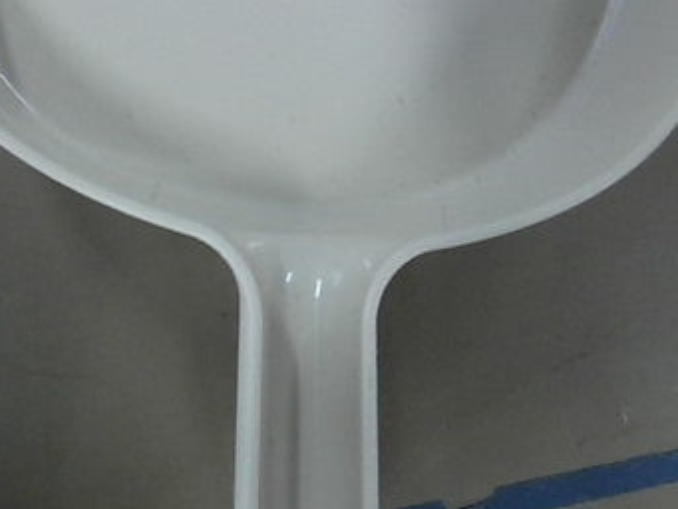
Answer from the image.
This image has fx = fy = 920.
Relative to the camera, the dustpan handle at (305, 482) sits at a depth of 19 centimeters.
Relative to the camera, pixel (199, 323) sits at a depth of 26 centimeters.
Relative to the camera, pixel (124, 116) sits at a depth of 25 centimeters.
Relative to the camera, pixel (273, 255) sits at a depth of 20 centimeters.
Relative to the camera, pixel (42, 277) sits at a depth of 25 centimeters.
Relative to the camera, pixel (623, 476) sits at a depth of 28 centimeters.
